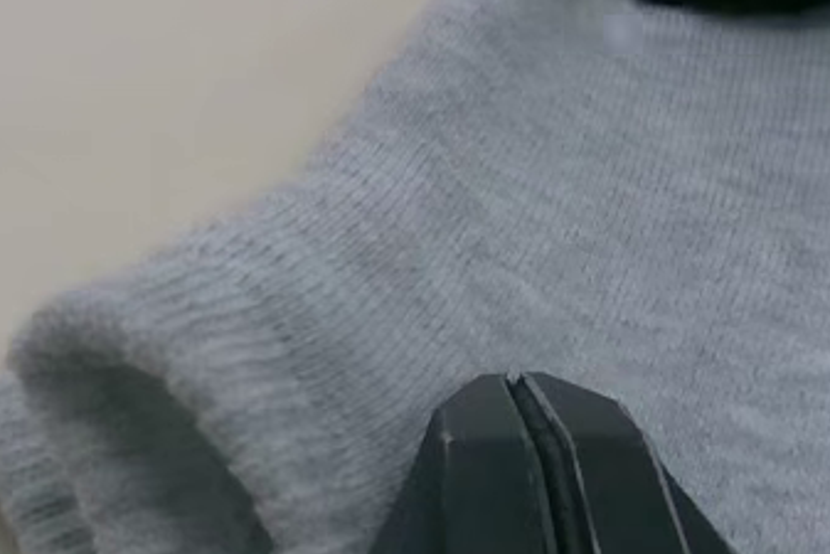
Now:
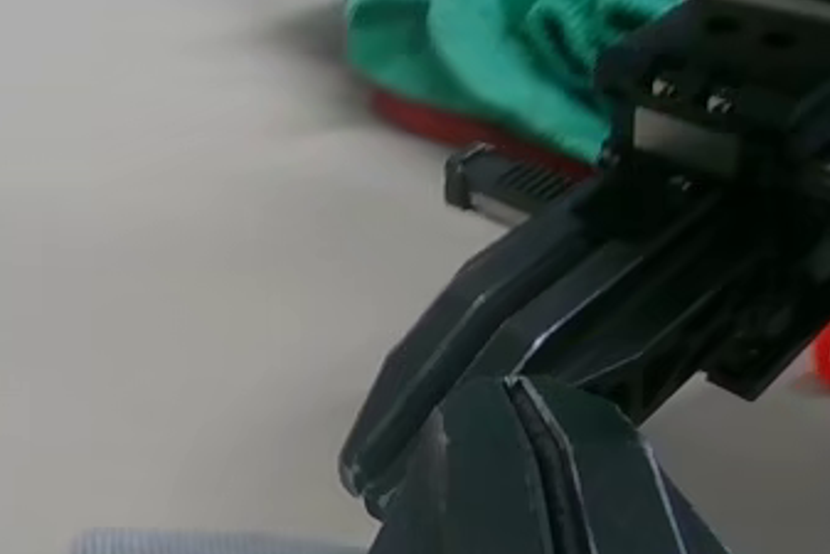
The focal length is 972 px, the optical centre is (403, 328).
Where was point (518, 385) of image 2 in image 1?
on the gripper
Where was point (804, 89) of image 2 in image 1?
out of view
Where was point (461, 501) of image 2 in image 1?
on the gripper
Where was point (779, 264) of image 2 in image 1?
moved
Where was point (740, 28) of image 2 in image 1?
out of view
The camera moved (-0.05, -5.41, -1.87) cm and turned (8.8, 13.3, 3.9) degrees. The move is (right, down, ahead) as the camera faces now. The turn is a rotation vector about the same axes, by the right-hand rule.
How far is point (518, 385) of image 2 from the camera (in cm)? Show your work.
Same point in image 1: it moves with the camera, so can't triangulate
Depth by eye ~ 9.0 cm
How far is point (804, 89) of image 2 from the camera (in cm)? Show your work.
Same point in image 1: out of view, so can't triangulate
Depth by eye ~ 14.3 cm
